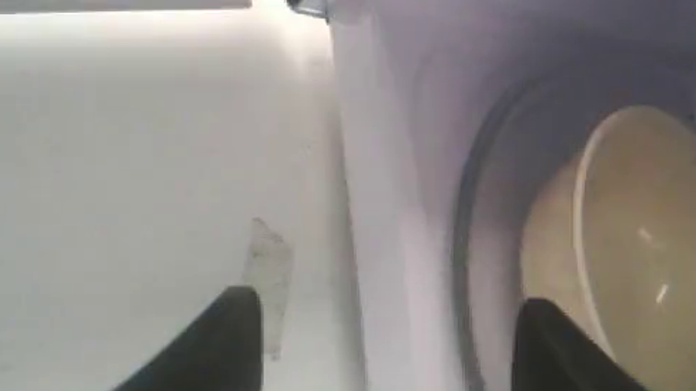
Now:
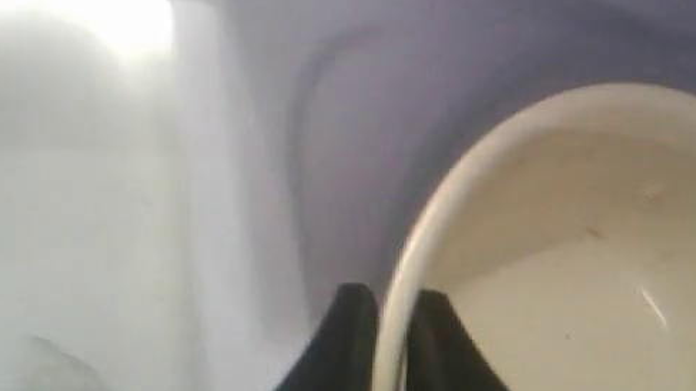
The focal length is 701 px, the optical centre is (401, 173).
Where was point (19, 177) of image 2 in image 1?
[246, 125]
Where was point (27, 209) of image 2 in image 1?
[250, 144]
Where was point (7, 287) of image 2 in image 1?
[242, 188]
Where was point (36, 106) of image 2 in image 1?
[253, 83]
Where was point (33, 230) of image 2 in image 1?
[253, 156]
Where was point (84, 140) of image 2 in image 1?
[278, 106]
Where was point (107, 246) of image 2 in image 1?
[290, 171]
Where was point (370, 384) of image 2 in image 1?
on the gripper
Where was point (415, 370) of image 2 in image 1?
on the gripper
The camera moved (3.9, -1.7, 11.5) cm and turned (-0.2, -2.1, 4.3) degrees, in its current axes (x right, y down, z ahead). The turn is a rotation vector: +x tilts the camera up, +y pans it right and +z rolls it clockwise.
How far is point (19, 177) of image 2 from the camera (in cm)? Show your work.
In image 1: (246, 125)
Lens distortion: small
With the camera's turn undone = (246, 125) rotated by (0.2, 2.1, -4.3) degrees = (269, 134)
Disparity in x = 269 - 19 = 250 px
Pixels from centre = 269 - 401 = -132 px
Depth = (focal length · move right - pixels from centre · move ahead) / disparity = (701 · 3.9 - (-132) · 11.5) / 250 = (2733.9 - (-1518)) / 250 = 4251.9 / 250 = 17.0 cm
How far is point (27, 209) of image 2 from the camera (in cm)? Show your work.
In image 1: (250, 144)
Lens distortion: small
With the camera's turn undone = (250, 144) rotated by (0.2, 2.1, -4.3) degrees = (275, 152)
Disparity in x = 275 - 27 = 248 px
Pixels from centre = 275 - 401 = -126 px
Depth = (focal length · move right - pixels from centre · move ahead) / disparity = (701 · 3.9 - (-126) · 11.5) / 248 = (2733.9 - (-1449)) / 248 = 4182.9 / 248 = 16.9 cm
